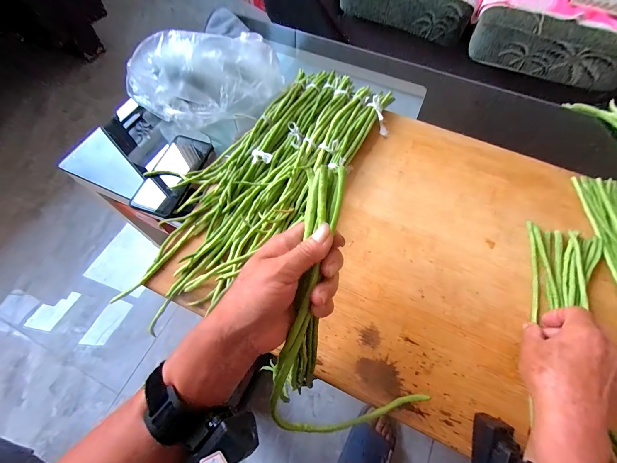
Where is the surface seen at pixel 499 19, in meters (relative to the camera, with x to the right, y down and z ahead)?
(0.574, -0.636, 0.829)

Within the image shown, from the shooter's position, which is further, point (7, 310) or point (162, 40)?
point (7, 310)

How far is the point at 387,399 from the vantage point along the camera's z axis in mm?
345

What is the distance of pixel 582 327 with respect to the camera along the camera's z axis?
0.297 metres

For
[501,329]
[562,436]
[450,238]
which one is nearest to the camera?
[562,436]

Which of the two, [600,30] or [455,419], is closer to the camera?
[455,419]

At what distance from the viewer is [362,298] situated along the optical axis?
398mm

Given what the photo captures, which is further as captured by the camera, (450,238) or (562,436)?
(450,238)

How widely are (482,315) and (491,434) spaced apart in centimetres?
14.8

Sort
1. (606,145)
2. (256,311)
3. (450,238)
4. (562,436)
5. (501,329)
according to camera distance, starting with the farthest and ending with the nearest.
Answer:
(606,145) → (450,238) → (501,329) → (562,436) → (256,311)

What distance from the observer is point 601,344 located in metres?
0.282

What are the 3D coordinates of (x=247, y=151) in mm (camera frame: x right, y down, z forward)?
(-106, -138, 478)

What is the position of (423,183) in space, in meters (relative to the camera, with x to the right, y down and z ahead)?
(0.199, -0.083, 0.480)

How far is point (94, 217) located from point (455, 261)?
1099mm

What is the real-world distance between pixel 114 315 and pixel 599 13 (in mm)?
1646

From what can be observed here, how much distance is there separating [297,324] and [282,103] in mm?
435

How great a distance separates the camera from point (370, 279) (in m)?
0.412

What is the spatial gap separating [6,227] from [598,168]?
5.255 feet

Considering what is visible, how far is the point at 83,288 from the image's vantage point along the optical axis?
2.835 ft

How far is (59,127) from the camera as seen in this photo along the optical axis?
3.371 ft

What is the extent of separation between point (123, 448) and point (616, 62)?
134.9 centimetres

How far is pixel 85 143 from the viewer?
0.531m

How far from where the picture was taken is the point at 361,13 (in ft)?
3.371
